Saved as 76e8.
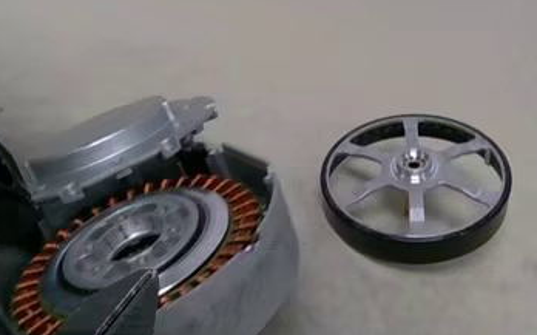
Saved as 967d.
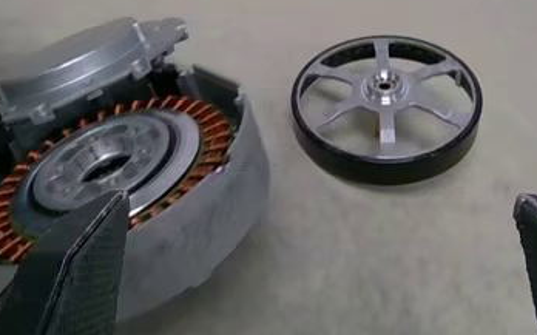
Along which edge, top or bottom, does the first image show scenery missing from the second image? top
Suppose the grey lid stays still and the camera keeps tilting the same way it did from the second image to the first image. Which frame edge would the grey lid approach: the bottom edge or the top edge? the bottom edge
